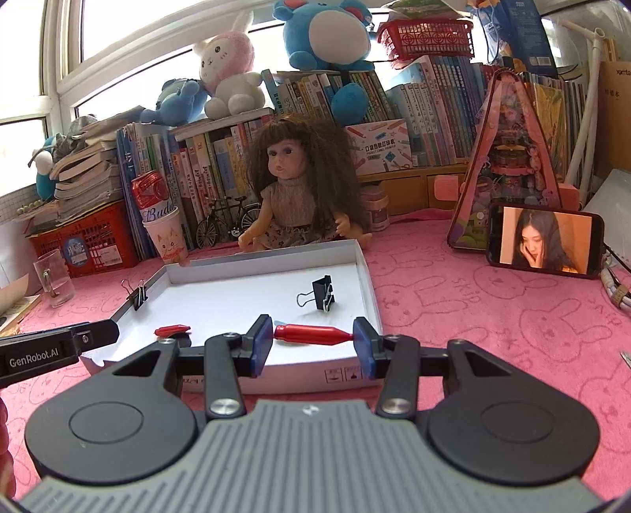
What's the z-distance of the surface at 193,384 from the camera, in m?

0.209 m

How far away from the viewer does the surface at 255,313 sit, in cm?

32.5 cm

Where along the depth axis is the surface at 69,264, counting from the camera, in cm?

57.5 cm

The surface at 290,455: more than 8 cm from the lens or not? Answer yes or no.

no

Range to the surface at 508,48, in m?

0.423 m

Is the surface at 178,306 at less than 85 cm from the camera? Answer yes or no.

yes

